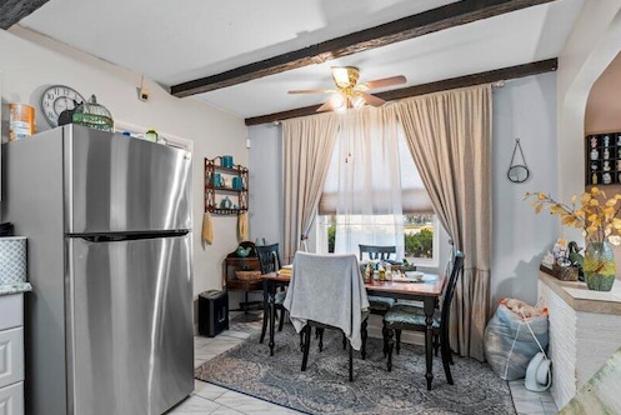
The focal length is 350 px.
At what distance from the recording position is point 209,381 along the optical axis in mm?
2563

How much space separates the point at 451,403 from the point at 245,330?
2.20m

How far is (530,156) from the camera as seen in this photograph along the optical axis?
3.35 m

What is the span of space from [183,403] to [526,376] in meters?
2.48

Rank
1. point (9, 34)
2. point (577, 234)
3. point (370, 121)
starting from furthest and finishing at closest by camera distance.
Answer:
point (370, 121), point (577, 234), point (9, 34)

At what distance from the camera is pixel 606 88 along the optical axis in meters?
3.11

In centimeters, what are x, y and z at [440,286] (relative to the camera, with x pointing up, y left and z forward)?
(-62, -99, 275)

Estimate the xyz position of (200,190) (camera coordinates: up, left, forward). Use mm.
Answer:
(186, 1272, 3942)

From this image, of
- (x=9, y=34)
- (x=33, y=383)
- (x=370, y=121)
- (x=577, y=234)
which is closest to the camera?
(x=33, y=383)

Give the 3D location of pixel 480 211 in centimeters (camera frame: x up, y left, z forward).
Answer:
(-5, -155, 337)

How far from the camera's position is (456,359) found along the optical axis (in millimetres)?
3168

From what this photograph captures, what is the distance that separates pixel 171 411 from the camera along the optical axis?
7.05 feet

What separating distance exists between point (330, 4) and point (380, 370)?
2714 millimetres

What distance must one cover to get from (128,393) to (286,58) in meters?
2.67

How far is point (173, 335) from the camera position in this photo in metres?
2.15

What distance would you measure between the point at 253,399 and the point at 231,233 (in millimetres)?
2379

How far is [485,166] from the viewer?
3371 millimetres

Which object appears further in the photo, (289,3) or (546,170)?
(546,170)

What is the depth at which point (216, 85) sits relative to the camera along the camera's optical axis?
334cm

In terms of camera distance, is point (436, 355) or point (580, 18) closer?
point (580, 18)

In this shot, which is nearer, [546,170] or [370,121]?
[546,170]

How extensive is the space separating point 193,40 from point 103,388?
245cm

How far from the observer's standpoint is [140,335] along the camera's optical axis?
1.94m
